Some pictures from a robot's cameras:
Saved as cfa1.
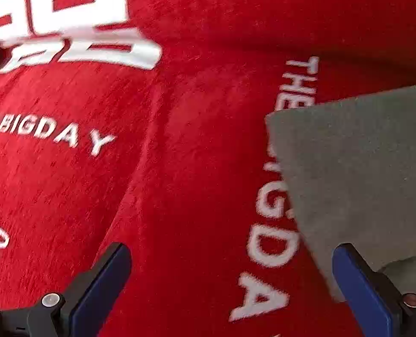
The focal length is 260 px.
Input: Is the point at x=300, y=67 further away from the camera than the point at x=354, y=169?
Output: Yep
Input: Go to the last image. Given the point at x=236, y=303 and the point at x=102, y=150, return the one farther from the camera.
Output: point at x=102, y=150
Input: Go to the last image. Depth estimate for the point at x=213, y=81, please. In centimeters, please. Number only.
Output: 24.7
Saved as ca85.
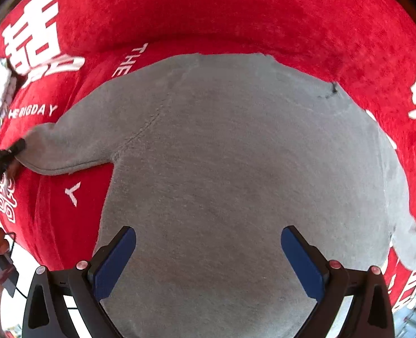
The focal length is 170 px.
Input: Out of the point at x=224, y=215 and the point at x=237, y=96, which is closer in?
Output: point at x=224, y=215
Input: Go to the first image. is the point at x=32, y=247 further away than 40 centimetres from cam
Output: Nope
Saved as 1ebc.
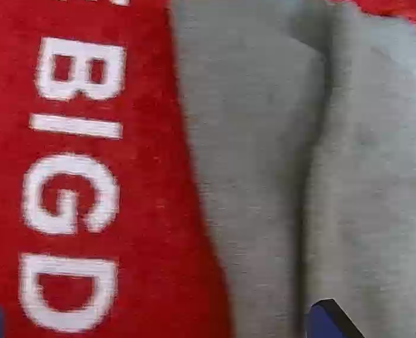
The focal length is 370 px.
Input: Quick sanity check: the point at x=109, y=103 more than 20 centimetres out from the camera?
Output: Nope
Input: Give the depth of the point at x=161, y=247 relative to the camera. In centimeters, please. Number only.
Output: 15.4
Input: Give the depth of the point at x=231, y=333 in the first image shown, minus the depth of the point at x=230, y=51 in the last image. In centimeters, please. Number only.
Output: -3.3
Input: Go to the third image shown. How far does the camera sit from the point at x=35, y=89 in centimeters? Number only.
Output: 14.5
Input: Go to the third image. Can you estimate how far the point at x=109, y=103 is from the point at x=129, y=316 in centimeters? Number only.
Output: 9.3
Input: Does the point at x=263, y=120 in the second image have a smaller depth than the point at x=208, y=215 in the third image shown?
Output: Nope
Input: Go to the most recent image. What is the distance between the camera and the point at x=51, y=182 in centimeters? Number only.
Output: 14.1
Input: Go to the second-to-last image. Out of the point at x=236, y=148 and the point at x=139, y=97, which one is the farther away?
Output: point at x=139, y=97
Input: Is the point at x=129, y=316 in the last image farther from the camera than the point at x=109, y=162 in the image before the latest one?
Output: Nope
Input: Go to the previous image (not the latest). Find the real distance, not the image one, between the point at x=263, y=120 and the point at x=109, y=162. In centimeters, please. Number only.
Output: 18.9
